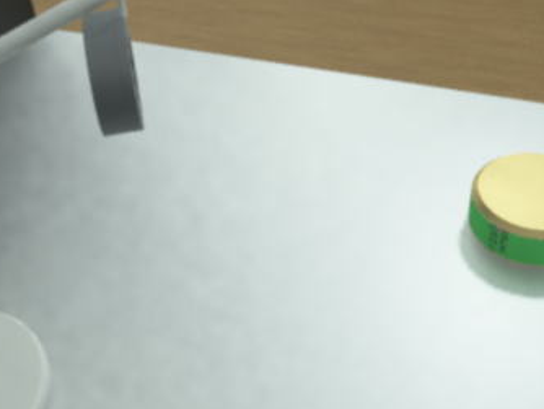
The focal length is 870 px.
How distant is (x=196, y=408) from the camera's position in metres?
0.54

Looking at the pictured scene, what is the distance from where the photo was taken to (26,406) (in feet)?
1.74

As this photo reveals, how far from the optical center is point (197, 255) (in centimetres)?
63.3

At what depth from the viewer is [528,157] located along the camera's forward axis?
0.64 m

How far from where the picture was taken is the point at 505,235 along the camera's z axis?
0.60 metres
